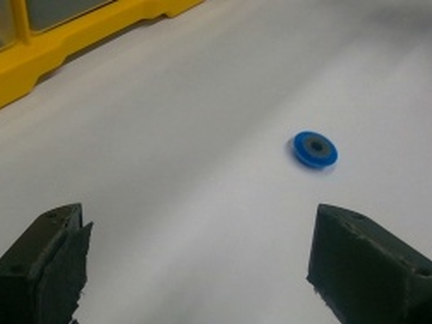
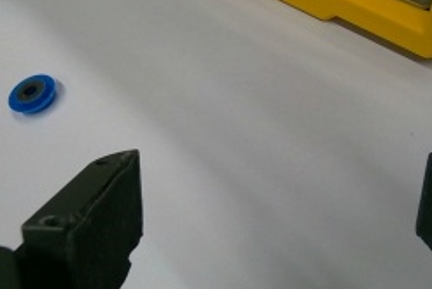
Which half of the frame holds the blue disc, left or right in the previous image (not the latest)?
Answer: right
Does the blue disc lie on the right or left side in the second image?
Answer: left
